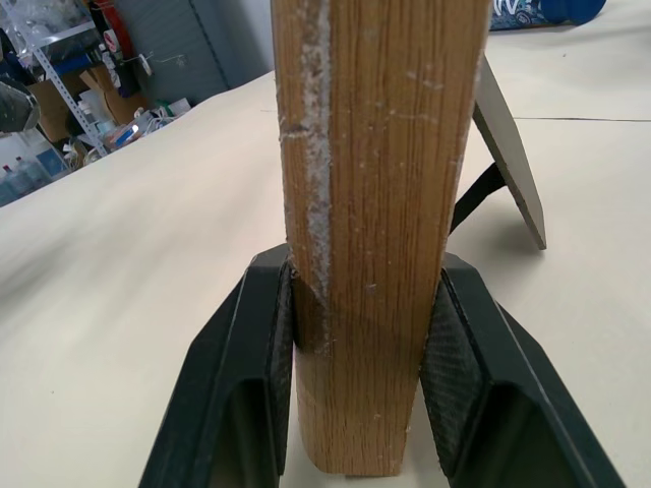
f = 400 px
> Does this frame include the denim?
No
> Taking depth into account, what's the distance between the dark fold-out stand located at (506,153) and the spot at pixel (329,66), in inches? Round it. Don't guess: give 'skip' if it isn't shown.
3 inches
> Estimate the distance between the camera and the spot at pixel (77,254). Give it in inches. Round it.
13 inches
